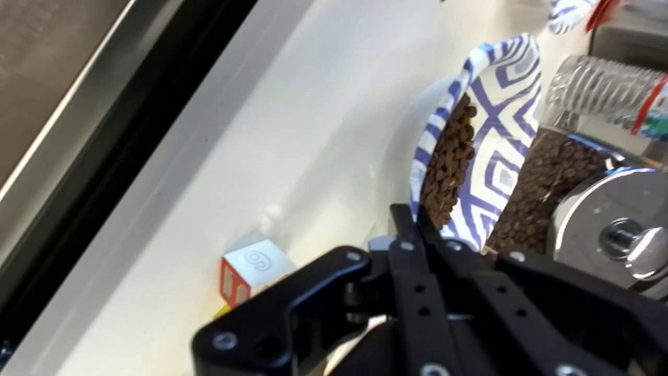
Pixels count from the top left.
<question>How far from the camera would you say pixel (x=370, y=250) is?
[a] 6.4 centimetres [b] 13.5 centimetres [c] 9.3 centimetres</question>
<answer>[b]</answer>
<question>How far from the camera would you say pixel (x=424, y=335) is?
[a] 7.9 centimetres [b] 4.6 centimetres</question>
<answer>[a]</answer>
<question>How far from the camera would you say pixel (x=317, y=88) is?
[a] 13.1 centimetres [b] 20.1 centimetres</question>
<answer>[b]</answer>
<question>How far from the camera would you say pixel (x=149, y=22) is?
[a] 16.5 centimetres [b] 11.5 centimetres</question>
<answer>[a]</answer>
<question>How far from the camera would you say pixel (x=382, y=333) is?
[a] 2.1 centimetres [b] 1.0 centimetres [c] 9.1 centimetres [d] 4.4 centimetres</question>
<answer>[c]</answer>
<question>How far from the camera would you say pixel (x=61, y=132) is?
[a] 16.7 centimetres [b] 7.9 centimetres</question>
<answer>[a]</answer>
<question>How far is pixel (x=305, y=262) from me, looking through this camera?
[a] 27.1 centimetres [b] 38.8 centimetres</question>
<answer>[a]</answer>
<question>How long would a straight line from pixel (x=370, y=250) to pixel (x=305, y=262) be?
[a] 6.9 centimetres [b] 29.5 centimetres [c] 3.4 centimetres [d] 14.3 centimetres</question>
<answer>[d]</answer>
